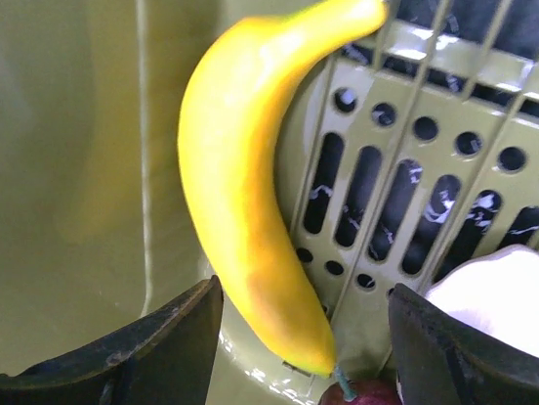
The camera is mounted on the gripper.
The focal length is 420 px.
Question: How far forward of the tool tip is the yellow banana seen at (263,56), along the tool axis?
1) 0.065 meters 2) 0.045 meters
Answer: 2

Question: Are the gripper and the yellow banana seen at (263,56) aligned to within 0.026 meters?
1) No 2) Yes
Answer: 1

